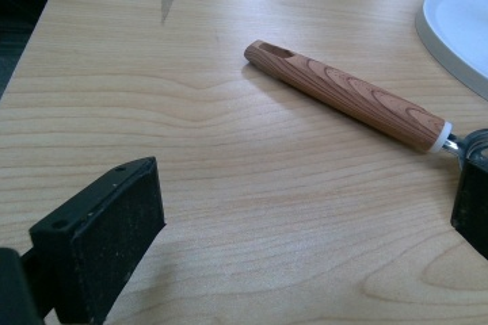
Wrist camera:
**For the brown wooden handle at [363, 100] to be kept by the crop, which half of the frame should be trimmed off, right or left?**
left

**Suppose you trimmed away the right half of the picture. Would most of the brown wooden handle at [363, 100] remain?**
no

